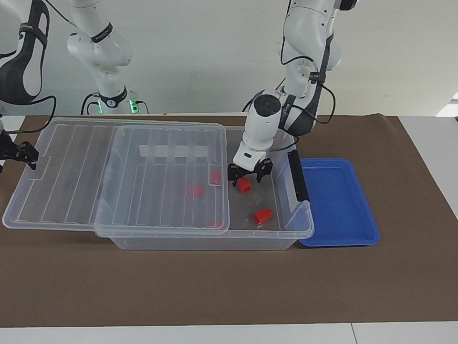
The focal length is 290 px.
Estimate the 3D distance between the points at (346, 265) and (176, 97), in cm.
145.8
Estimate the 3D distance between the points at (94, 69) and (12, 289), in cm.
81.6
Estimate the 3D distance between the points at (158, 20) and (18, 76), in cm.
110.1
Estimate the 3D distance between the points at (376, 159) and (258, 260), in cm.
63.3
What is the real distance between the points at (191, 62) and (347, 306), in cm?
147.3
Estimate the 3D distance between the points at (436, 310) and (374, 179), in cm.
44.0
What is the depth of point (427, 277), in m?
0.871
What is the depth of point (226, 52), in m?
1.697
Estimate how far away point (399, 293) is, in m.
0.844
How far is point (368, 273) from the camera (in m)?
0.874
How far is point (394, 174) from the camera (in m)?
1.089
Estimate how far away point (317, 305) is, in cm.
81.8
